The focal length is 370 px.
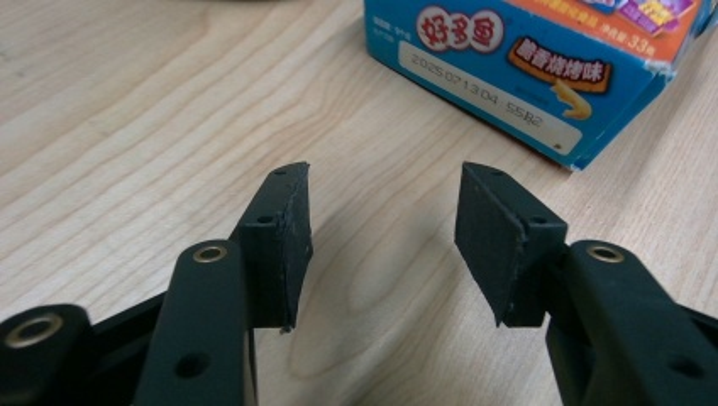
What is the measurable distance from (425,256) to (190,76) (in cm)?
10.9

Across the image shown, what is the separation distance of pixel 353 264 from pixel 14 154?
117 mm

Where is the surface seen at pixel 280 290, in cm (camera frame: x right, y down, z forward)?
(-1.6, 1.8, 7.6)

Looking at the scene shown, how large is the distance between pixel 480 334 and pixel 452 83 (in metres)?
0.083

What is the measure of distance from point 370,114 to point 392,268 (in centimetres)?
5.8

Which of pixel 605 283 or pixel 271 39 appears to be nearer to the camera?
pixel 605 283

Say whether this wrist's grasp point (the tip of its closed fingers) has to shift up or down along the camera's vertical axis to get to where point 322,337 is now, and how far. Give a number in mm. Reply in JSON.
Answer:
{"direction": "down", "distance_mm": 34}

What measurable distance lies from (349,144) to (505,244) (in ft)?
0.224

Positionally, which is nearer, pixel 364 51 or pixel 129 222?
pixel 129 222

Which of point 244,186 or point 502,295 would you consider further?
point 244,186

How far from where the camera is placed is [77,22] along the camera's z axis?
149 millimetres

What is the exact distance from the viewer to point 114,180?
0.118 m

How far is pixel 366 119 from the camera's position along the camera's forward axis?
13.3 centimetres

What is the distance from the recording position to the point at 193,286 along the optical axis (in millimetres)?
61

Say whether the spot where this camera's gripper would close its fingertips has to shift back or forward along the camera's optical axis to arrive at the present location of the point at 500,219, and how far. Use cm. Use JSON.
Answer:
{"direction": "back", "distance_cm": 3.4}

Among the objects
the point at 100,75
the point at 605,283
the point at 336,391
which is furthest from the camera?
the point at 100,75

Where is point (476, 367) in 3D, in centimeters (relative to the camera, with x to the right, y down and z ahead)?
(3.1, 4.4, 9.7)

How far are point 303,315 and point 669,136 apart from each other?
0.146 m

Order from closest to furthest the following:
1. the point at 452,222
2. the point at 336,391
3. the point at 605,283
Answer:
the point at 605,283, the point at 336,391, the point at 452,222

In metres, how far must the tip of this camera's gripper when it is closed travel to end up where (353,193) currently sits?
0.015

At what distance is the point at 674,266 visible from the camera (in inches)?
4.40

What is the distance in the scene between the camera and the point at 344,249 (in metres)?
0.111

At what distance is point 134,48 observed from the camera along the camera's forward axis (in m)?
0.144

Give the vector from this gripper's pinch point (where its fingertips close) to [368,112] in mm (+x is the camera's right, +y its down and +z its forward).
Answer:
(-6, -35, 23)

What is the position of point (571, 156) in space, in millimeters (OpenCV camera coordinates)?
(68, -15, 118)

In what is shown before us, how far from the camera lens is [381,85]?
5.54 inches

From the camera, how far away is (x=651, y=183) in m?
0.125
